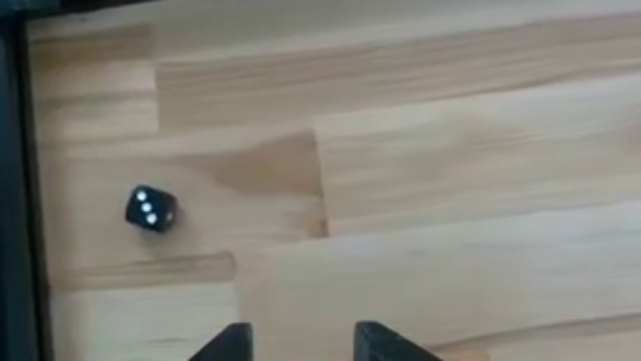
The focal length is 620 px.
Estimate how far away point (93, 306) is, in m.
0.221
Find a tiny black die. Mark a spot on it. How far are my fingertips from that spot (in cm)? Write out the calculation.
Where the fingertips would meet: at (308, 344), depth ≈ 11.0 cm
Tiny black die: at (150, 214), depth ≈ 21.0 cm
Forward = object depth - fingertip depth = 21.0 - 11.0 = 10.0 cm
Right of the fingertips ≈ -4.4 cm
Down from the fingertips ≈ -2.6 cm
Total distance = √(forward² + right² + down²) = √(10.0² + (-4.4)² + (-2.6)²) = 11.2 cm
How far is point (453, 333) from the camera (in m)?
0.210
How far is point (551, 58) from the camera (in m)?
0.217
